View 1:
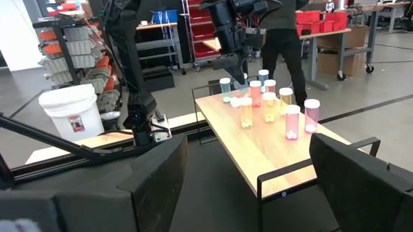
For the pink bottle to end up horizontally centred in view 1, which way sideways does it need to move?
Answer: Left.
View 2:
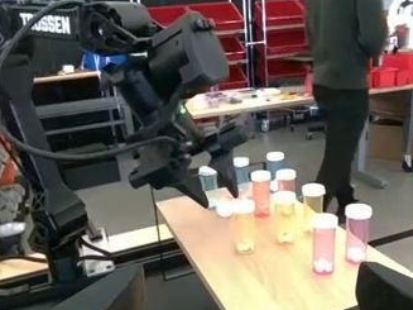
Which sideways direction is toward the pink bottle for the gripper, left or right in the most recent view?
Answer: Right.
